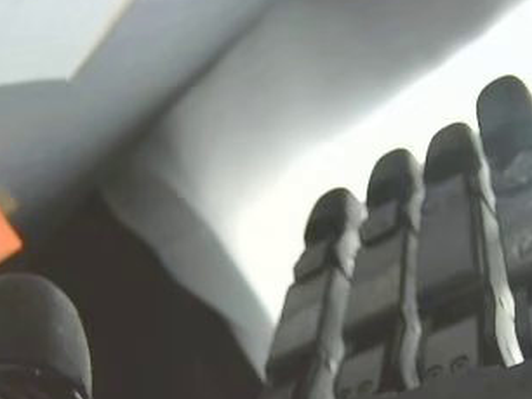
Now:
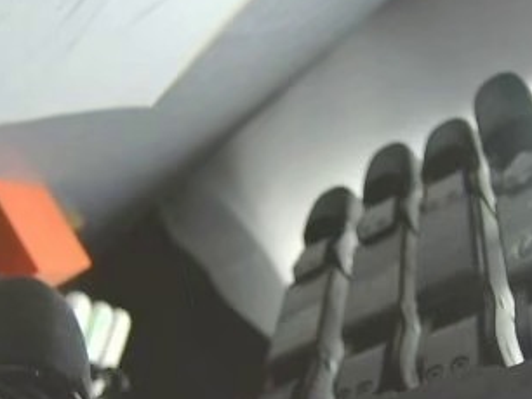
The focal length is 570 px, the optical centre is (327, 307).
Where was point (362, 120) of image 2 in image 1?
[297, 89]
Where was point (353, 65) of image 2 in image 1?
[285, 32]
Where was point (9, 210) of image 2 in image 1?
out of view
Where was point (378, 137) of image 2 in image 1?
[314, 107]
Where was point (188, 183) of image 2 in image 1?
[127, 160]
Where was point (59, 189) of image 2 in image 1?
out of view
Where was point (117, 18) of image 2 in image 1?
out of view
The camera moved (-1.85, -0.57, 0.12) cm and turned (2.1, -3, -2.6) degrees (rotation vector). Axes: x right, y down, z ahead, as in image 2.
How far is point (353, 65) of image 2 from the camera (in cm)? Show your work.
Same point in image 1: (285, 32)
Lens distortion: small
Without the rotation = (285, 32) rotated by (-2.1, 3, 2.6) degrees = (327, 57)
Parallax in x = 327 - 353 = -26 px
Pixels from centre = 327 - 327 = 0 px
Depth = (focal length × move right - pixels from centre × move ahead) / parallax = (570 × (-1.85) - 0 × 0.12) / (-26) = (-1054.5 - 0) / (-26) = -1054.5 / (-26) = 40.6 cm
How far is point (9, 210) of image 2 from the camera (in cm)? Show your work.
Same point in image 1: out of view, so can't triangulate
Estimated depth ≈ 31.9 cm
